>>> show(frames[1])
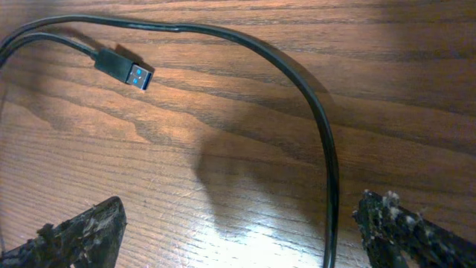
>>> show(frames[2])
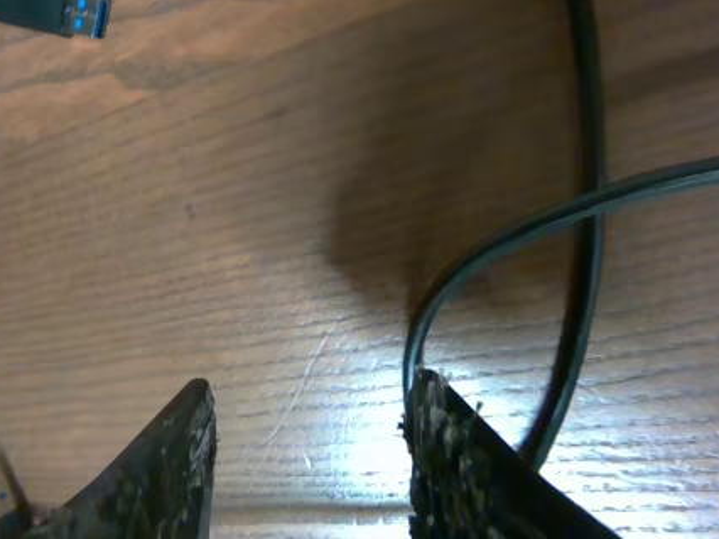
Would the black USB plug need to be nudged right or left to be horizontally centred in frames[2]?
right

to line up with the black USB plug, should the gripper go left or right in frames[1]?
left

